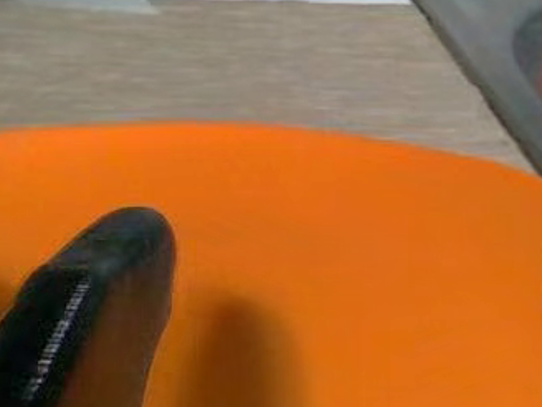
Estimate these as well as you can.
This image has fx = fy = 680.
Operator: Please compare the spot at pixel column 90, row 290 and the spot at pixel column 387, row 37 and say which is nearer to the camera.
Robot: The spot at pixel column 90, row 290
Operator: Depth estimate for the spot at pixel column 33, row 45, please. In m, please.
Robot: 0.307 metres
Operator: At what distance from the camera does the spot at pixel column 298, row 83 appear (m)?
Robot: 0.299 metres
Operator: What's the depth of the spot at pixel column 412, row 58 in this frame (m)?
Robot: 0.327 metres
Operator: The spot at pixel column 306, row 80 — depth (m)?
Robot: 0.301 metres
